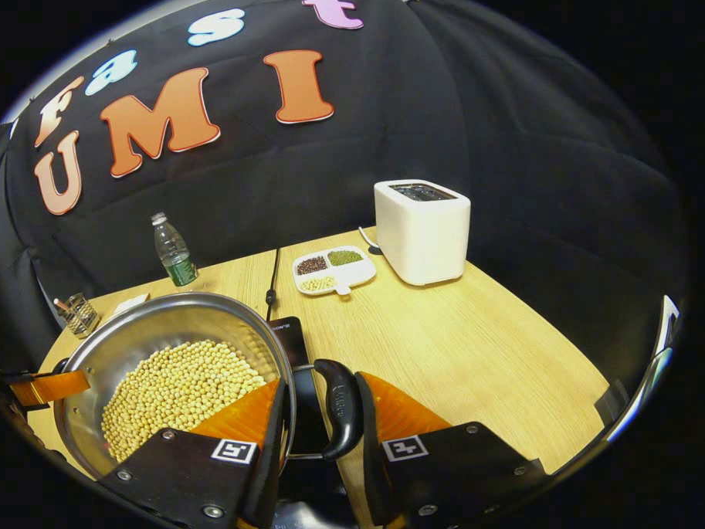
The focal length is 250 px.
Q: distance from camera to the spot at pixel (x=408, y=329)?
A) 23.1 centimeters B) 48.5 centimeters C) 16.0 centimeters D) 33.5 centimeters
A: D
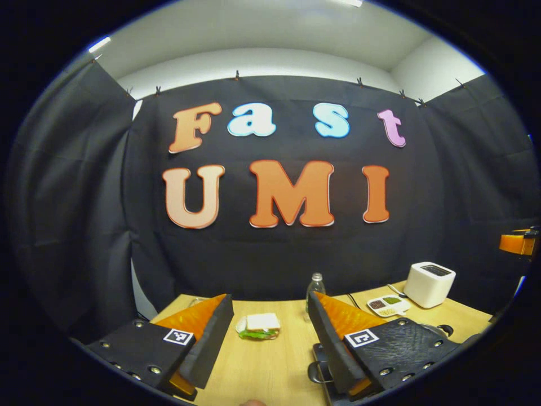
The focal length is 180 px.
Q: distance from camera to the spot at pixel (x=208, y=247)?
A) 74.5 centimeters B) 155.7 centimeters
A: A
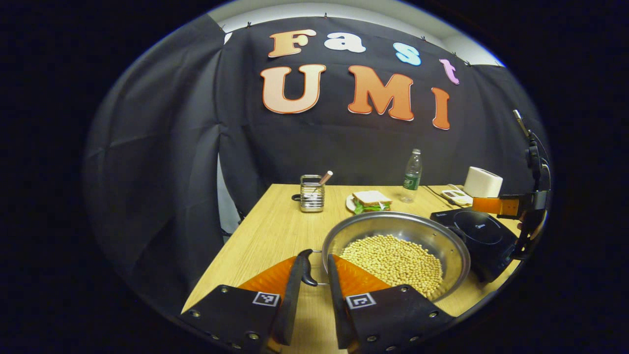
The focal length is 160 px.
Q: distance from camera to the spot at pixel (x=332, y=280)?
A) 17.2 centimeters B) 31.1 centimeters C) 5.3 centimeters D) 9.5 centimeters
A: D
